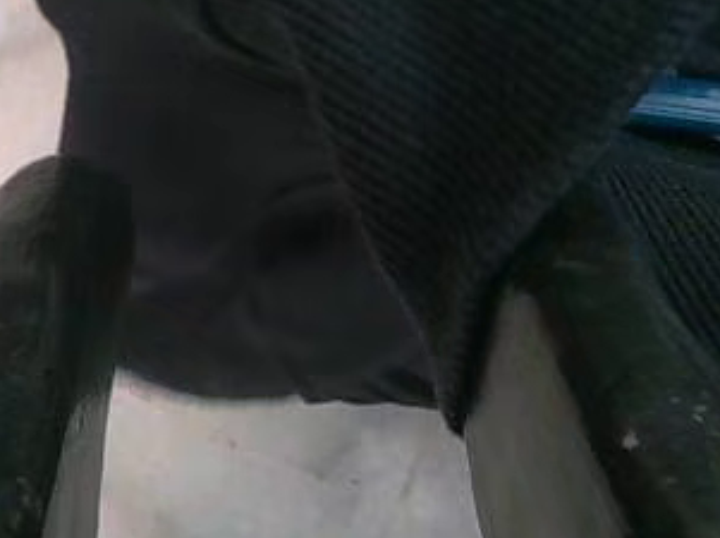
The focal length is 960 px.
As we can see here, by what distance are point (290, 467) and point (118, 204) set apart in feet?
2.14

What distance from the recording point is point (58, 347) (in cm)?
6.5

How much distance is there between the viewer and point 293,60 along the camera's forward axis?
0.259ft

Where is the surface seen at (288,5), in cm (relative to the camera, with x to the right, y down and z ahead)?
(-0.6, -2.1, 7.7)

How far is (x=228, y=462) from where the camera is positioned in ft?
2.34

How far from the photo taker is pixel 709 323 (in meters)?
0.10

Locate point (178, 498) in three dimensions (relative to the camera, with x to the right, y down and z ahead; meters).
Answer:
(-0.133, 0.166, 0.699)

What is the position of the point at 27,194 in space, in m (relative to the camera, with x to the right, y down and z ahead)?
(-0.030, -0.007, 0.083)

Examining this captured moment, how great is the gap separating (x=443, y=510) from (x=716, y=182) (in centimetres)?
66.4

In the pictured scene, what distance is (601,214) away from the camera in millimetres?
85

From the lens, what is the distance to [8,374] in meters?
0.06

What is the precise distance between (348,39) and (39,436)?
3.9 cm

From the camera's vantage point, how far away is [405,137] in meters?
0.08

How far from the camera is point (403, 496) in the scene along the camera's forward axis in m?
0.74

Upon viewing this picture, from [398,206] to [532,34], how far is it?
17 mm

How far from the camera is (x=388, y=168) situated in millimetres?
79

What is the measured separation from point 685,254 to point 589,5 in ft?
0.12
